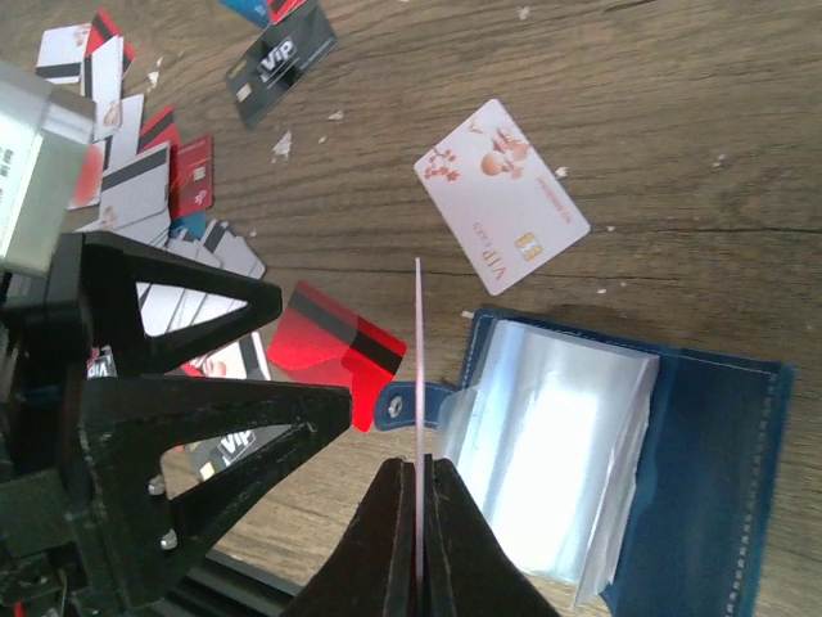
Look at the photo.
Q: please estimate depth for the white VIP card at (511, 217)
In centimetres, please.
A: Roughly 23.8 centimetres.
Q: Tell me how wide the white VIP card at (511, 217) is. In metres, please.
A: Roughly 0.054 metres.
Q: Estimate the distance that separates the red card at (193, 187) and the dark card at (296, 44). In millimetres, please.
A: Roughly 121 millimetres.
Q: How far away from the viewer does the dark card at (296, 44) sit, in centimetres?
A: Roughly 31.9 centimetres.
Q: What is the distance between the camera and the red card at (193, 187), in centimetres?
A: Roughly 35.3 centimetres.
